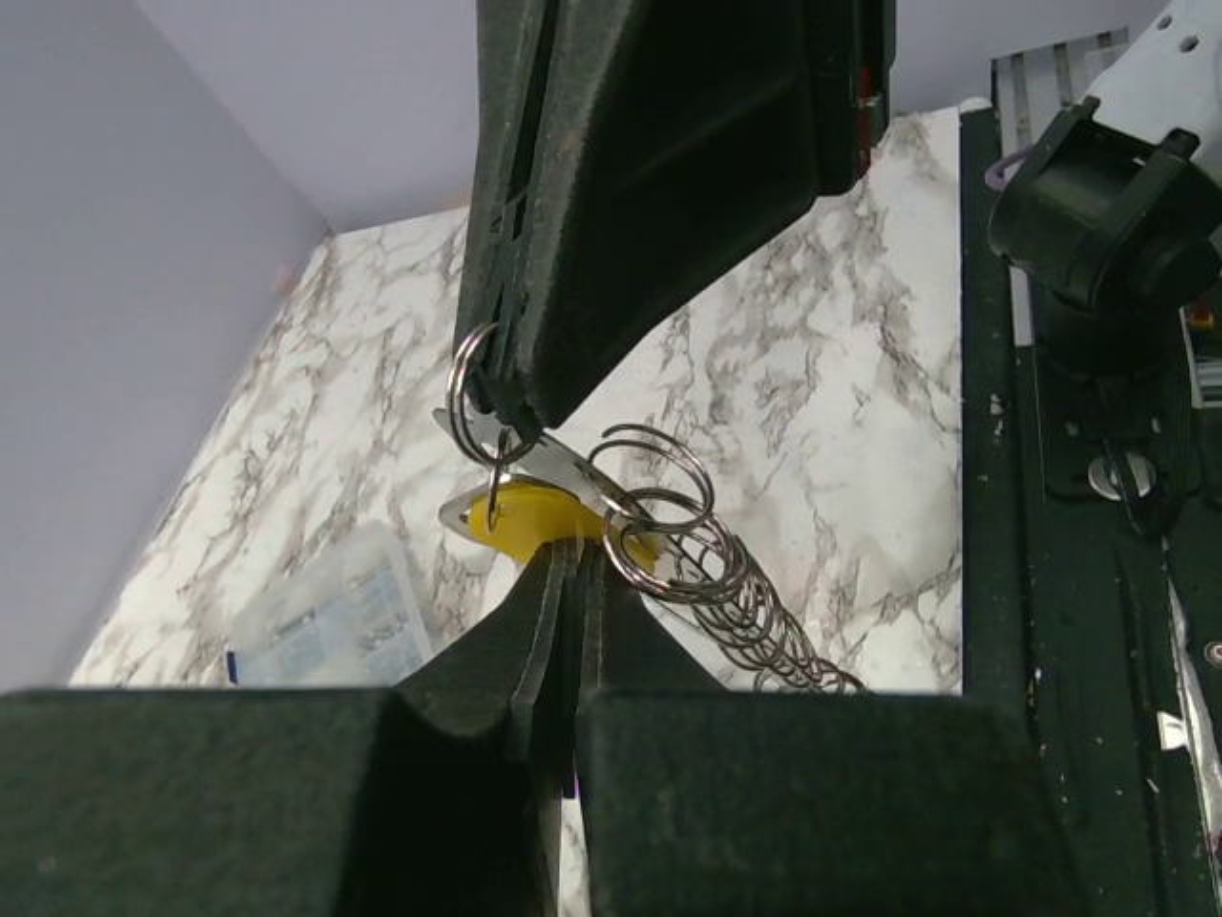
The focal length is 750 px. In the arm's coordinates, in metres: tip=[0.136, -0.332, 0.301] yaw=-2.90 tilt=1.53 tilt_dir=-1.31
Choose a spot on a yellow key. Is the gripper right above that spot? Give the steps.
Yellow key: pixel (512, 520)
Going straight down, the gripper lands at: (583, 562)
Gap right in the picture ≈ -0.005 m
Gap up in the picture ≈ -0.002 m
Picture right, in the arm's axes = (cos(yaw), sin(yaw)) = (cos(-2.90), sin(-2.90)) = (-0.971, -0.239)
Picture up, in the arm's axes = (-sin(yaw), cos(yaw)) = (0.239, -0.971)
Move = gap right · picture right + gap up · picture up = -0.005 · (-0.971, -0.239) + (-0.002) · (0.239, -0.971) = (0.004, 0.003) m
New position = tip + move = (0.136, -0.332) + (0.004, 0.003) = (0.140, -0.329) m
Length of the move = √(0.004² + 0.003²) = 0.005 m
Lined up (within 0.02 m)? 0.005 < 0.02, so yes
